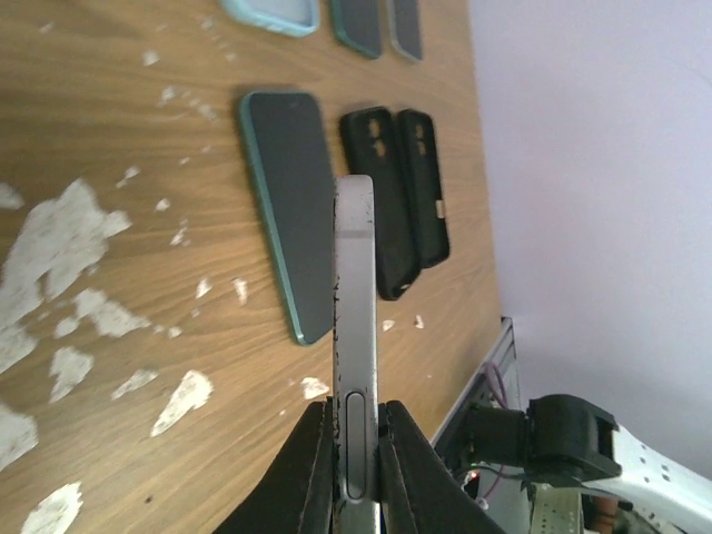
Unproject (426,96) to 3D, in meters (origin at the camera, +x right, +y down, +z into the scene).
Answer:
(0.079, -0.191, 0.474)

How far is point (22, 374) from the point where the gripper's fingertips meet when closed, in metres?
0.118

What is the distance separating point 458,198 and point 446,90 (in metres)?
0.133

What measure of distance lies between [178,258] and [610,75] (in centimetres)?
68.1

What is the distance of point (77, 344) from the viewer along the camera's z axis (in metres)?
0.155

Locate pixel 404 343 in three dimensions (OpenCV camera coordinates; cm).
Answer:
(4.5, 6.4, 39.3)

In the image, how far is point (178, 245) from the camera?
194 millimetres

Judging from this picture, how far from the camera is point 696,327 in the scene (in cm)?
64.5

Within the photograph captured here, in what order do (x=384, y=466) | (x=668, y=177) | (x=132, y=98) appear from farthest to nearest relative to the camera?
(x=668, y=177), (x=132, y=98), (x=384, y=466)

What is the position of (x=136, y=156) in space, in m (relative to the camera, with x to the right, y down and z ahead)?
(-0.090, -0.047, 0.178)

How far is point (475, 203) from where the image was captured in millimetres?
627

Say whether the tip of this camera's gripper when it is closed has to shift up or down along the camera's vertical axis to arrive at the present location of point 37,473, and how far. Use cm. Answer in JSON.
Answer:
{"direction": "down", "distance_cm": 3.2}

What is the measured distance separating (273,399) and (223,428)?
1.44 inches

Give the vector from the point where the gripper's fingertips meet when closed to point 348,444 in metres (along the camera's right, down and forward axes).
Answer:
(-0.002, -0.003, -0.017)

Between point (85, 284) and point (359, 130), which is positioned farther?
point (359, 130)

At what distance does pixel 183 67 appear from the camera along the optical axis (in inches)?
7.89

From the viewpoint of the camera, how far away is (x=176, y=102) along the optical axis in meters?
0.197

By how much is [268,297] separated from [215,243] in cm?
4.6

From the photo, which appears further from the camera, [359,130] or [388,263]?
[388,263]

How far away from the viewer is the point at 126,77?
17.6cm

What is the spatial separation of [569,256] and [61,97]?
715mm

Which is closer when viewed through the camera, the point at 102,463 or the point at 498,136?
the point at 102,463

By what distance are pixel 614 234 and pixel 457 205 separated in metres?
0.296

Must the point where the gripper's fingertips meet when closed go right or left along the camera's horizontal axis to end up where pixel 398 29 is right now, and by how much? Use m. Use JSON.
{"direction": "right", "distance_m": 0.040}

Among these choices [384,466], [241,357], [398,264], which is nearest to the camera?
[384,466]

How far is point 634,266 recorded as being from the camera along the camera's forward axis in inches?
26.18

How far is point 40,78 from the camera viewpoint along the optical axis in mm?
149
